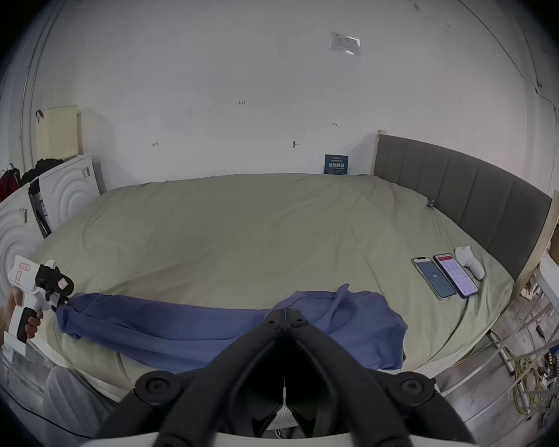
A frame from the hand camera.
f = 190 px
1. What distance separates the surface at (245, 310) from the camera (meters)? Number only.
0.290
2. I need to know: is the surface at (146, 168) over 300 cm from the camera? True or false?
false
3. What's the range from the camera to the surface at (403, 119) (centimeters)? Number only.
108.2
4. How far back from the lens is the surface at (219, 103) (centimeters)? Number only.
100.0
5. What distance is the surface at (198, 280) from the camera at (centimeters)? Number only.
35.2
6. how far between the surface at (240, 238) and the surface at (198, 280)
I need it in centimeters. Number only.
17.0
